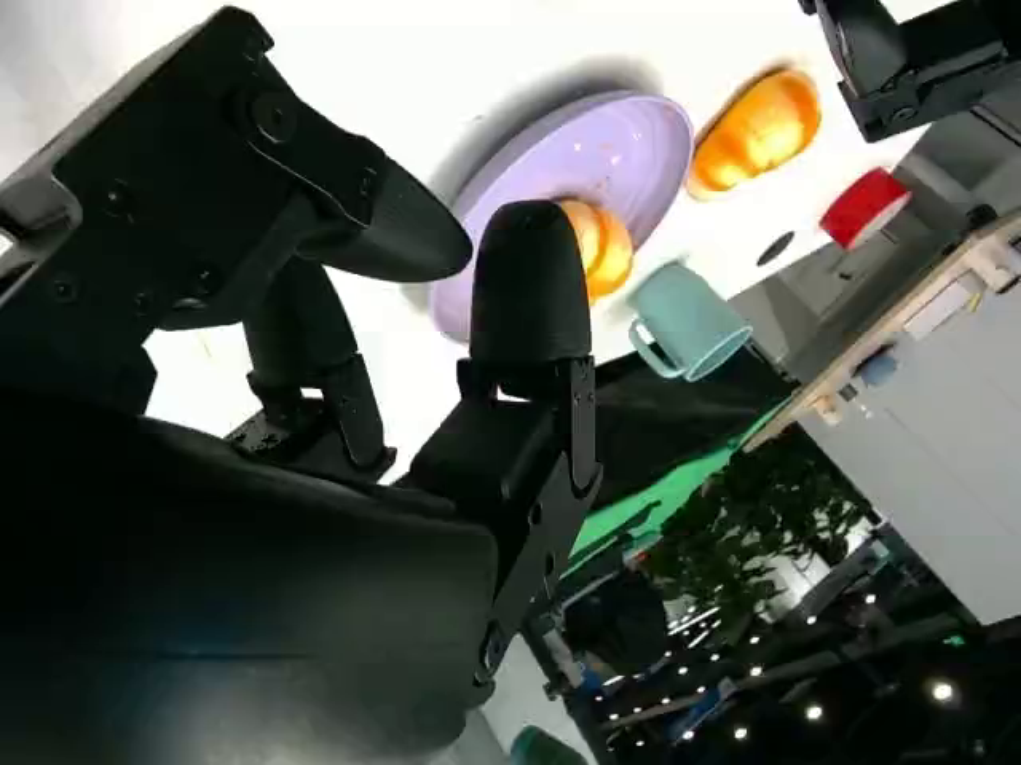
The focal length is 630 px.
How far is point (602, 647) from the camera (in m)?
3.619
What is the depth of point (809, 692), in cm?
479.8
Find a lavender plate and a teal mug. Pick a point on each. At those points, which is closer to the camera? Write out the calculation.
Lavender plate: pixel (611, 150), depth ≈ 37.8 cm
Teal mug: pixel (693, 325), depth ≈ 57.3 cm
Depths: 37.8 < 57.3
Closer to the camera: lavender plate
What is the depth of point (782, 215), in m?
0.675
